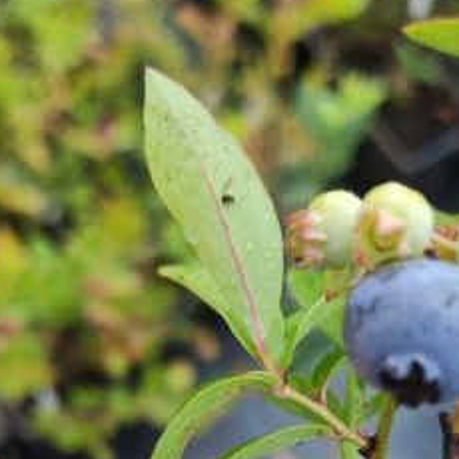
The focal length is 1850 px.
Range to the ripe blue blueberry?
Roughly 179 mm.

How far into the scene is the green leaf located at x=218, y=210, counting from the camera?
Looks like 205 mm.

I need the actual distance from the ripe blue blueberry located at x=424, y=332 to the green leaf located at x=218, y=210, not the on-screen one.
Roughly 37 mm in a straight line.

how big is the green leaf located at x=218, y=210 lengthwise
I make the green leaf located at x=218, y=210 about 34 mm.

